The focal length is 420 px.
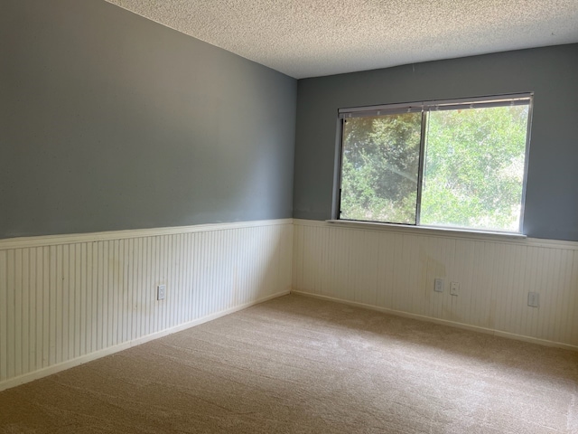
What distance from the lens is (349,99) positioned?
14.3 ft

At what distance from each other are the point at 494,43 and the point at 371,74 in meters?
1.20

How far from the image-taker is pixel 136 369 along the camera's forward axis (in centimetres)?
269

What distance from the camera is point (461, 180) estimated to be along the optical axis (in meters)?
3.77

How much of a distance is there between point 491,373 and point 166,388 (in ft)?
7.01

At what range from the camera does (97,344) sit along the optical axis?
2.83m

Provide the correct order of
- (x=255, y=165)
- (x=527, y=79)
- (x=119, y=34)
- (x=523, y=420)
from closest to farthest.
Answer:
(x=523, y=420) < (x=119, y=34) < (x=527, y=79) < (x=255, y=165)

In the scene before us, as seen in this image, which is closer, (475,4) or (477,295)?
(475,4)

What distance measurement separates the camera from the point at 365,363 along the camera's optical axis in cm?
292

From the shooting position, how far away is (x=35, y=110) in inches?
96.0

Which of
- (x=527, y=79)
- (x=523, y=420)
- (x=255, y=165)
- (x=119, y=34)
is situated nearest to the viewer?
(x=523, y=420)

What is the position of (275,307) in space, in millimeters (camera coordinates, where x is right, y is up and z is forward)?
(-140, -910, 4172)

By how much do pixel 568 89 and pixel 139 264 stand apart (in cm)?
357

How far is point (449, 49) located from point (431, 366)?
2.55 meters

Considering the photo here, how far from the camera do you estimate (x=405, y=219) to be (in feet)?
13.5

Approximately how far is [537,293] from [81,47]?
3.85m

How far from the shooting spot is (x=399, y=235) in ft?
13.4

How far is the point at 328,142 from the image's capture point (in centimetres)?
450

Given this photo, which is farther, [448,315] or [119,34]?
[448,315]

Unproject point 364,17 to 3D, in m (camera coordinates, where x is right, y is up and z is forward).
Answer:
(0.52, 1.38, 2.89)

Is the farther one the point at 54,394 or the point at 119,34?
the point at 119,34

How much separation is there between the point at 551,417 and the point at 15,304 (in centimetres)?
309

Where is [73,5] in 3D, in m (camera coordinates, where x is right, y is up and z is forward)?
(-1.33, 1.30, 2.57)
